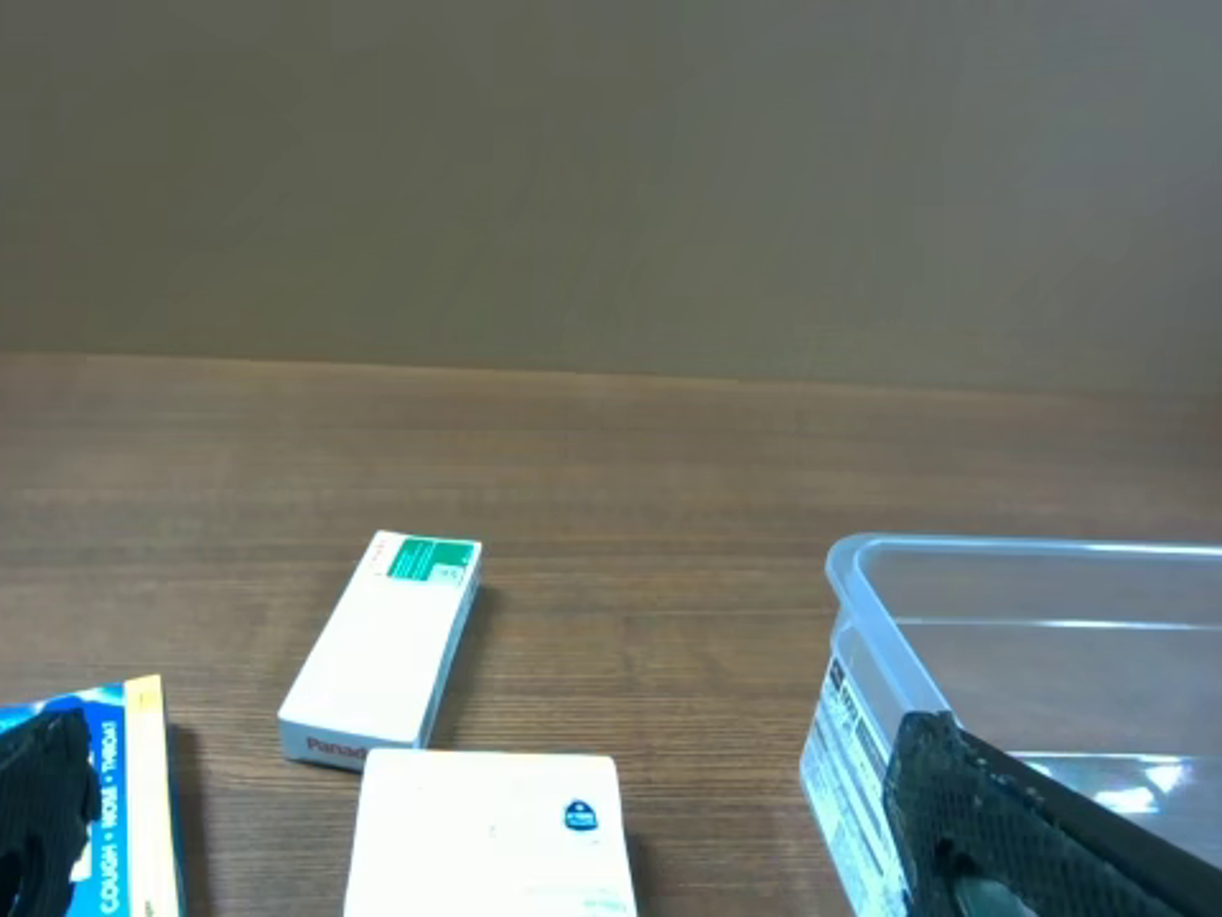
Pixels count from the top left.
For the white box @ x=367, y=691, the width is 2 inches.
